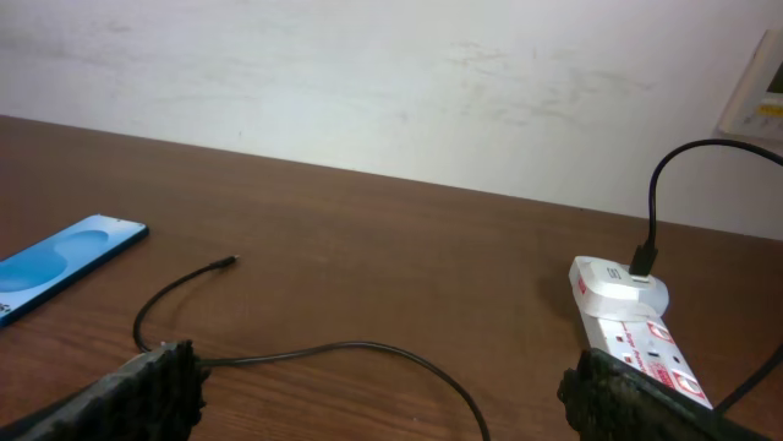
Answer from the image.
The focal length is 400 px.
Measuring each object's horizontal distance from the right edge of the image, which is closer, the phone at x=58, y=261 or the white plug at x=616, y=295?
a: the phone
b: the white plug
b
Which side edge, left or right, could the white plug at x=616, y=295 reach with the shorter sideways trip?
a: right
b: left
a
